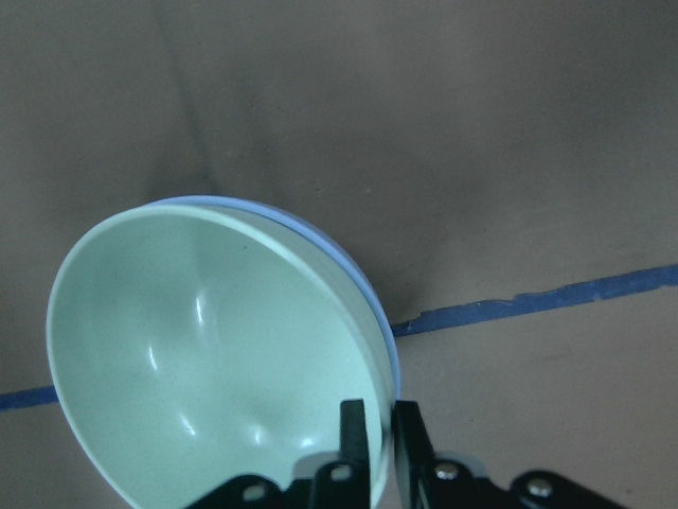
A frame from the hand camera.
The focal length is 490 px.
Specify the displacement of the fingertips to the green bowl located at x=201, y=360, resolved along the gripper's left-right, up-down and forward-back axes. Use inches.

Left by 3.0 inches; up by 0.2 inches; forward by 2.6 inches.

